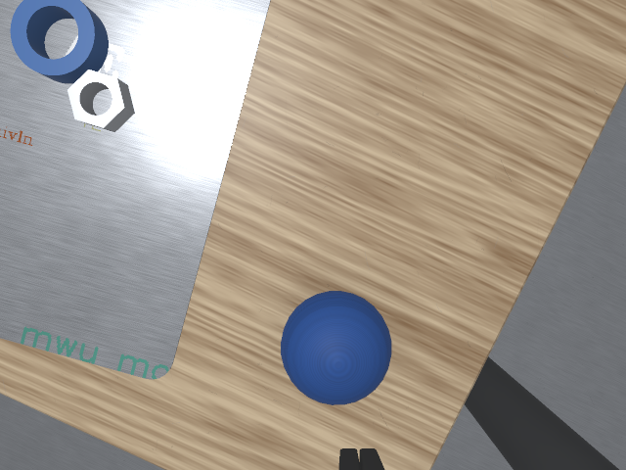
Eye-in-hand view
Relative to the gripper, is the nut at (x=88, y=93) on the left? Yes.
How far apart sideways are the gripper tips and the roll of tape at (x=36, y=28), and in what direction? 18.7 cm left, approximately.
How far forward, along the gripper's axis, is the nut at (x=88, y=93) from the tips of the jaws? Approximately 17.2 cm.
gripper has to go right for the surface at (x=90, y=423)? No.
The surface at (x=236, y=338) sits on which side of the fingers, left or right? Confirmed: left.
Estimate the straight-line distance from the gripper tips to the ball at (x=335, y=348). About 10.9 cm straight-line.
